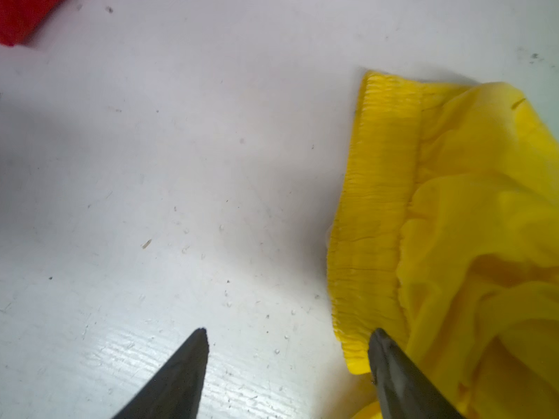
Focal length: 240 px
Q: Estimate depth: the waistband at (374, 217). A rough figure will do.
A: Approx. 0.18 m.
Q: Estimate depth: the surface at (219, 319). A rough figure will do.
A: Approx. 0.18 m.
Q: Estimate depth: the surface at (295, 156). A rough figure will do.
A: Approx. 0.20 m.
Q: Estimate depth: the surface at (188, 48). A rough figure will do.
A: Approx. 0.21 m.
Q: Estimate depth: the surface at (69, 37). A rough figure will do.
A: Approx. 0.20 m.
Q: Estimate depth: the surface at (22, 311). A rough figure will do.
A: Approx. 0.18 m.
